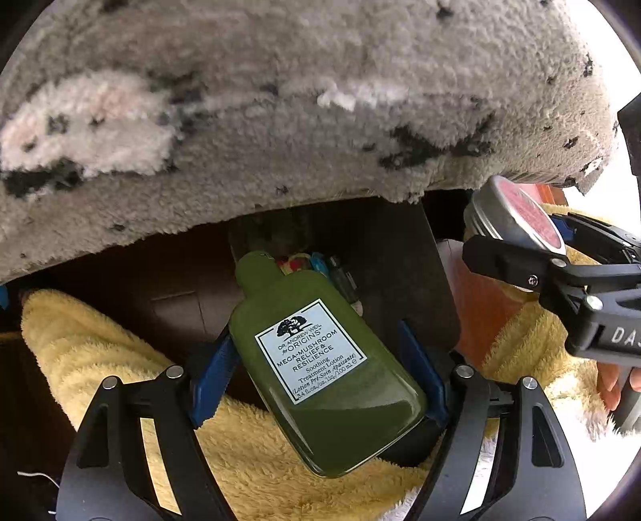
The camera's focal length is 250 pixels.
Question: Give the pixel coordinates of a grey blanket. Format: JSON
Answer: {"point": [301, 100]}

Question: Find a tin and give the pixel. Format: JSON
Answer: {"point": [517, 219]}

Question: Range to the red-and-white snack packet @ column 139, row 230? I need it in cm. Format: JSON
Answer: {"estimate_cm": null}

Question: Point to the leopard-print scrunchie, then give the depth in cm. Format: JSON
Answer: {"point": null, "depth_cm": null}

